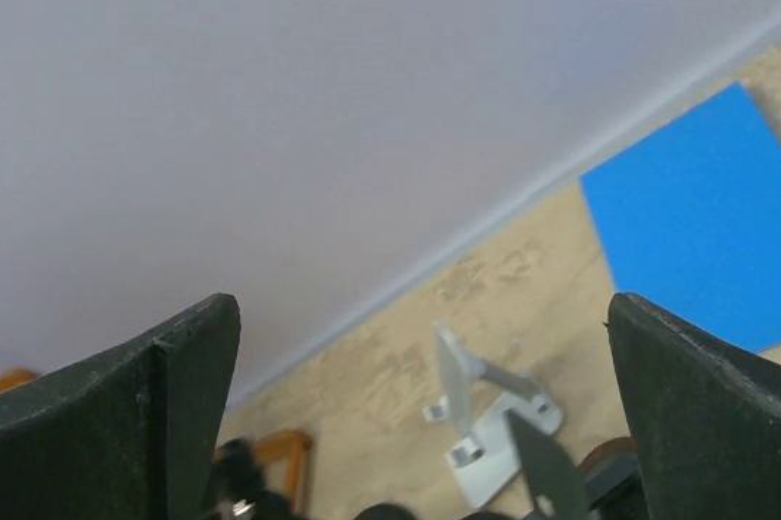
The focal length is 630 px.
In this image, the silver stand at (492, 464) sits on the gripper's right.
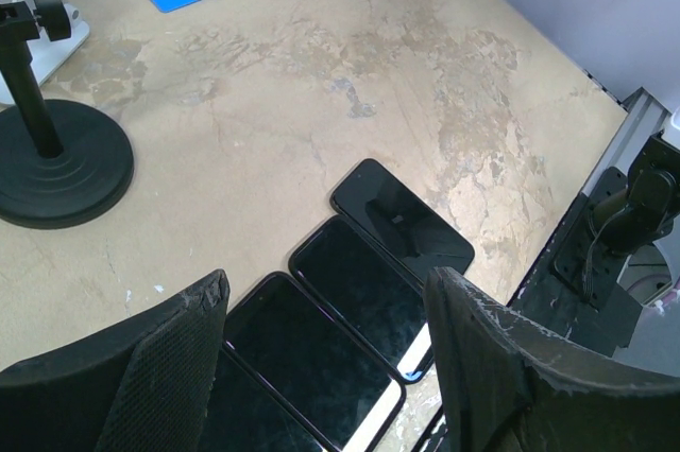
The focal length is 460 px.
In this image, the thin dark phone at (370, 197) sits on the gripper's right.
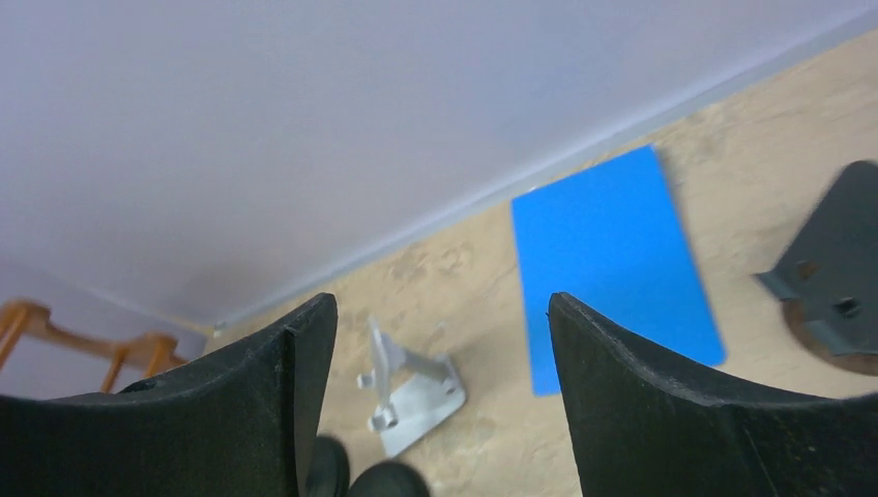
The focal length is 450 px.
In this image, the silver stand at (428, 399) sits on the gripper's left.
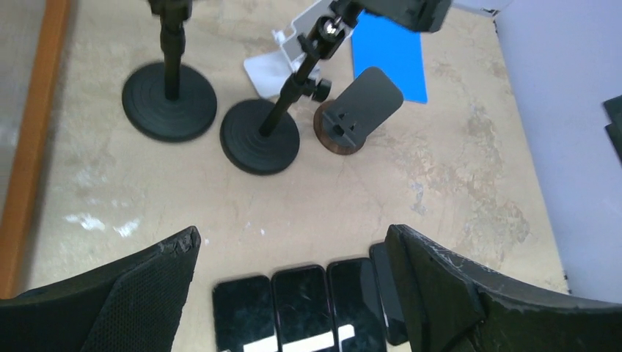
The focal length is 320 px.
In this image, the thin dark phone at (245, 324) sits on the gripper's left.
